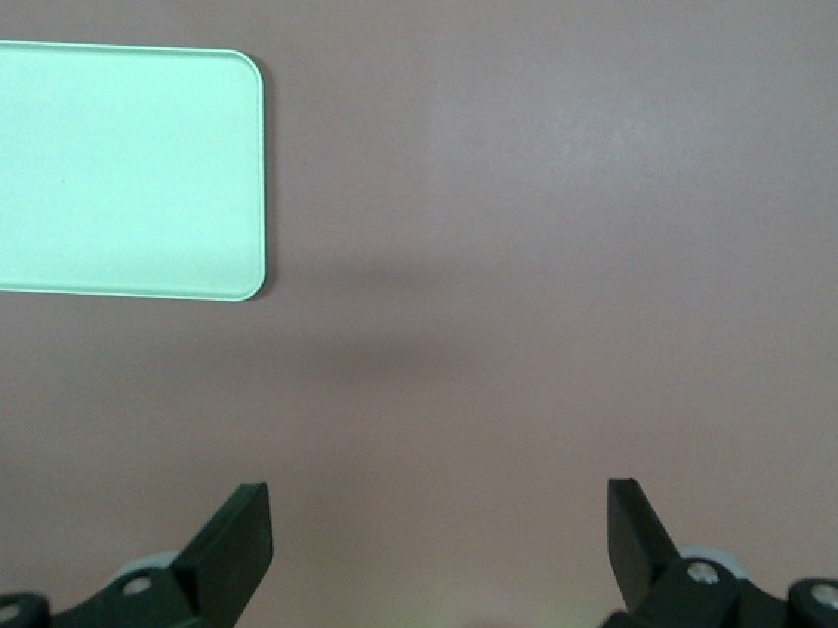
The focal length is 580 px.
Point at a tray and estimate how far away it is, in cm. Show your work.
Pixel: (133, 144)
Edges: (132, 48), (132, 295)
Apparent size = 295 − 48 = 247 px
Physical size ≈ 26.5 cm
Depth = focal length × physical size ÷ apparent size = 580 × 26.5 ÷ 247 = 62.2 cm
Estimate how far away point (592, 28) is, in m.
0.586
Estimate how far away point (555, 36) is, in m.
0.588
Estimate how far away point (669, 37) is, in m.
0.586
